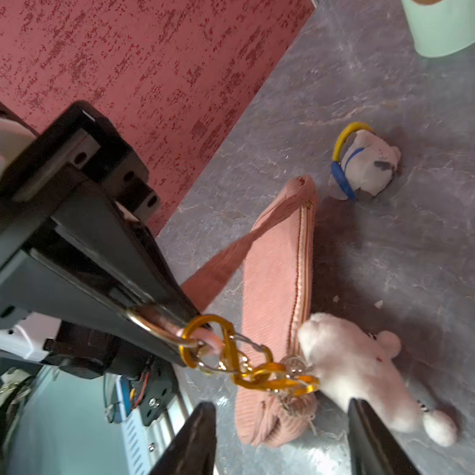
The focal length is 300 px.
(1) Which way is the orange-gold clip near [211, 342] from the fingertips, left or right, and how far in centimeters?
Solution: 3.0 left
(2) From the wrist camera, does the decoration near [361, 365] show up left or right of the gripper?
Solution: right
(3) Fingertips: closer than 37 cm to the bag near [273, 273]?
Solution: yep
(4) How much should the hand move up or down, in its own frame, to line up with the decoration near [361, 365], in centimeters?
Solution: 6.3 down
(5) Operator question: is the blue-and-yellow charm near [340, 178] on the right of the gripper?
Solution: yep
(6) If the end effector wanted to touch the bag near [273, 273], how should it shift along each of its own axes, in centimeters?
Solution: 0.8 left, then 9.4 down, then 24.0 forward
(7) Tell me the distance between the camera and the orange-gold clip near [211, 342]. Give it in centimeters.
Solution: 13.2
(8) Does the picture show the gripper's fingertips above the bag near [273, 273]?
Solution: nope
